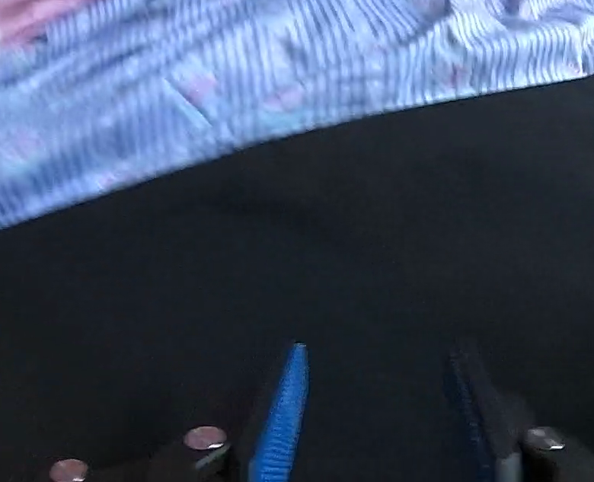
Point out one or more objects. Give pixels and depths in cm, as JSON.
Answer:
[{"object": "striped blue bedsheet", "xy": [226, 57], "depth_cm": 24.3}, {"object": "black pants", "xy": [302, 248], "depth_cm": 19.0}]

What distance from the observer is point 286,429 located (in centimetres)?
9.0

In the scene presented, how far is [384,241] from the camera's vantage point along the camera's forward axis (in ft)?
0.620

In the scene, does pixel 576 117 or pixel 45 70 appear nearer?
pixel 576 117

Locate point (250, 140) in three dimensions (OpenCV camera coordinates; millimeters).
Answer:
(-23, -48, 224)

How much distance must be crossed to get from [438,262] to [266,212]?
75mm

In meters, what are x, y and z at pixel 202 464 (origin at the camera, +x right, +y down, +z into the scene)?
(-0.017, 0.036, 0.070)

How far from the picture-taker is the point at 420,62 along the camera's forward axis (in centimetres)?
24.1

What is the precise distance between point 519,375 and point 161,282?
0.472ft

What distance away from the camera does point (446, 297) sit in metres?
0.174

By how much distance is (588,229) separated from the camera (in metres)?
0.181

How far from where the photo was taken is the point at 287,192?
0.205m

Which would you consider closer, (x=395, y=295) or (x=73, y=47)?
(x=395, y=295)

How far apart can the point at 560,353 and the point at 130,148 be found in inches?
8.63

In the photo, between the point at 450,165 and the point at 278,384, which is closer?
the point at 278,384

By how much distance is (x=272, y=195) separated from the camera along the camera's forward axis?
20.4 centimetres

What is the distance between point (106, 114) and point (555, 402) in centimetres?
24.9

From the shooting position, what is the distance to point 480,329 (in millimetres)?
166
